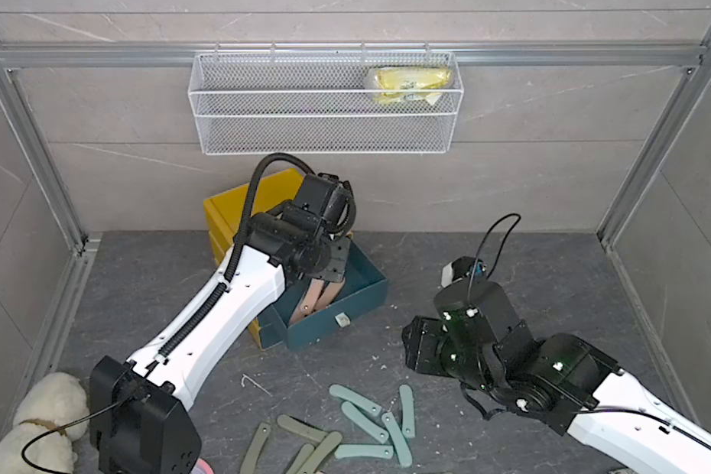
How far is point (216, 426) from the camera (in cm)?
94.9
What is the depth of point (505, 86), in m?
0.998
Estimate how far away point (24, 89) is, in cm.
100.6
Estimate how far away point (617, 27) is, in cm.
91.8
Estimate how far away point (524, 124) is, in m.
1.058
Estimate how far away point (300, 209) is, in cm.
66.4
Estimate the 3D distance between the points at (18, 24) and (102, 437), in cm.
73.2
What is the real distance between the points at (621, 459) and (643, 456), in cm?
2.3
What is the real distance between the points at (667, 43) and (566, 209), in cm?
37.7
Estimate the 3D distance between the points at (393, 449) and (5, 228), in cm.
78.9
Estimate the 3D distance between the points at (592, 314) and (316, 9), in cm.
76.8
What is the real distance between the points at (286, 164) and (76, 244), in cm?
73.9
